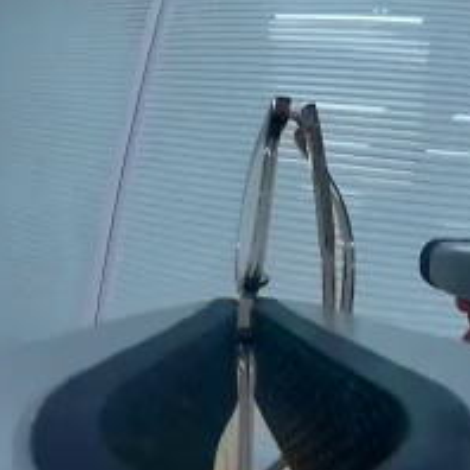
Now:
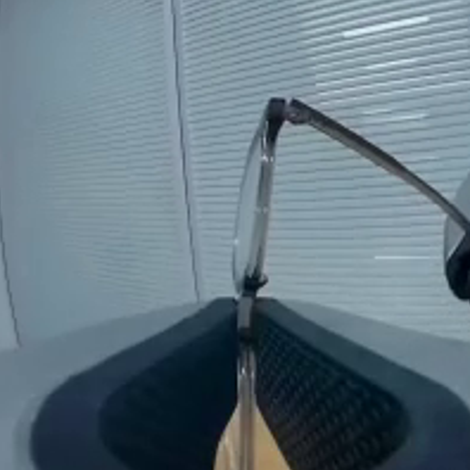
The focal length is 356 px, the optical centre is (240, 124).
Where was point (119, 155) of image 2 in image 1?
[53, 159]
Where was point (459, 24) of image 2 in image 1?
[412, 126]
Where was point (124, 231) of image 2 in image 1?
[36, 239]
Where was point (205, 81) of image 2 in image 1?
[162, 112]
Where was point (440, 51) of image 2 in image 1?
[396, 146]
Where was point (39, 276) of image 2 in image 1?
out of view
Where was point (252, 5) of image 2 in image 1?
[230, 52]
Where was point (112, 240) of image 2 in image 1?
[20, 245]
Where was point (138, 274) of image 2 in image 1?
[39, 287]
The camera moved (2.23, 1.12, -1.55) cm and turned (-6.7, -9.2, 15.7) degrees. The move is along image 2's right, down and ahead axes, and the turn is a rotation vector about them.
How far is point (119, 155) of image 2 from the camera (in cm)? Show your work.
Same point in image 1: (53, 159)
Lens distortion: too large to triangulate
Estimated depth ≈ 111.3 cm
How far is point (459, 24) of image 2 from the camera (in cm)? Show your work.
Same point in image 1: (412, 126)
Lens distortion: too large to triangulate
Estimated depth ≈ 70.0 cm
